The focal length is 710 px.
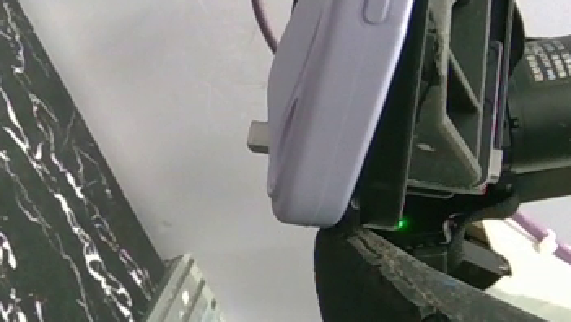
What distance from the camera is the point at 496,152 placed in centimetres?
23.2

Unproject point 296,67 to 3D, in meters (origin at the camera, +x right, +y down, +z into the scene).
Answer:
(0.002, -0.017, 0.129)

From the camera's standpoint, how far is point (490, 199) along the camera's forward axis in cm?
33.7

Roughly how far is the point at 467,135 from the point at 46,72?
539mm

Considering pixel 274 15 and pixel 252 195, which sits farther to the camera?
pixel 252 195

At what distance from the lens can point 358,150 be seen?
0.124 meters

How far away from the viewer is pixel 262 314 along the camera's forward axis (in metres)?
0.824

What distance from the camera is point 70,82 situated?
71.2 centimetres

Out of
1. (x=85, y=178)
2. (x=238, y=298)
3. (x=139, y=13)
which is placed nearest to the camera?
(x=85, y=178)

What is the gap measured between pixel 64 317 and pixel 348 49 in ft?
1.636

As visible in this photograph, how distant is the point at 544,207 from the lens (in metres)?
0.745

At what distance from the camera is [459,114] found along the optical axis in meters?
0.225

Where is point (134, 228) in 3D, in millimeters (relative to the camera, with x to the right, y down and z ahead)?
(-158, 70, 721)

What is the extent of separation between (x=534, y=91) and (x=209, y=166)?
1.626 ft

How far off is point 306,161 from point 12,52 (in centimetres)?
56.9

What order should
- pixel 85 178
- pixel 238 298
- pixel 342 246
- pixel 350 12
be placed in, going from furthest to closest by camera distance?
pixel 238 298 → pixel 85 178 → pixel 342 246 → pixel 350 12

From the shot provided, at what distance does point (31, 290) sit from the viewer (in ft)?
1.718

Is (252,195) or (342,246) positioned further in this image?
(252,195)

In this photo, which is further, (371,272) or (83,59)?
(83,59)

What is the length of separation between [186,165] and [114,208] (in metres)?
0.100

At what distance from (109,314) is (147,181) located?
0.182 m

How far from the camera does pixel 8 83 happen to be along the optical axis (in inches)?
23.61

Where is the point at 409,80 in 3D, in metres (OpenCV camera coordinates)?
(0.025, -0.017, 0.156)
